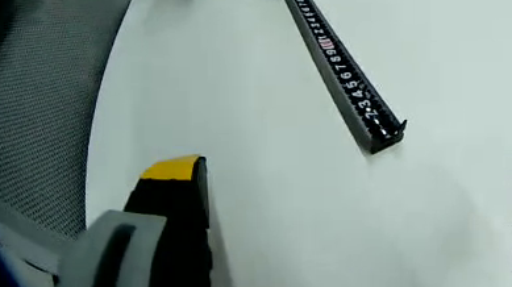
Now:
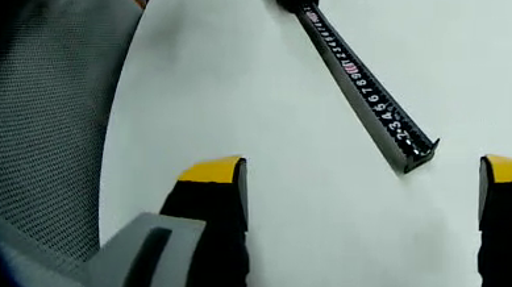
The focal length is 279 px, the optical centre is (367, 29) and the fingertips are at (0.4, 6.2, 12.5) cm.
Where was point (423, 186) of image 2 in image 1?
[389, 167]
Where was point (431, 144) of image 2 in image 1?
[398, 124]
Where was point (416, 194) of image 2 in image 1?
[382, 176]
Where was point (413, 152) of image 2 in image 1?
[380, 132]
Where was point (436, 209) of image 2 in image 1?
[401, 194]
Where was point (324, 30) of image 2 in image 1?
[305, 6]
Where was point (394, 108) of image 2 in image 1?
[365, 86]
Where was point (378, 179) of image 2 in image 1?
[345, 161]
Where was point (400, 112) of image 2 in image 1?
[371, 90]
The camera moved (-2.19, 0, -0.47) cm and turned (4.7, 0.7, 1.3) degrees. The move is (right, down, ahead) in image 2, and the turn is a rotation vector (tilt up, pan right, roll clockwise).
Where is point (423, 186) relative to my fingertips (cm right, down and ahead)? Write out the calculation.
In image 1: (389, 167)
Lens distortion: too large to triangulate
Depth by eye ≈ 15.9 cm
Right of the camera ≈ 3.7 cm
Down from the camera ≈ 10.2 cm
From the fingertips = (right, down, depth) - fingertips = (3.7, 10.2, 15.9) - (0.4, 6.2, 12.5) = (3.3, 4.0, 3.4) cm
Would closing now pinch that exact spot? no
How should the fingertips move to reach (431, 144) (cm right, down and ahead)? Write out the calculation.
In image 1: (398, 124)
Lens distortion: too large to triangulate
Depth by eye ≈ 16.9 cm
Right of the camera ≈ 4.2 cm
Down from the camera ≈ 7.5 cm
From the fingertips = (right, down, depth) - fingertips = (4.2, 7.5, 16.9) - (0.4, 6.2, 12.5) = (3.8, 1.3, 4.4) cm
Would closing now pinch that exact spot? no
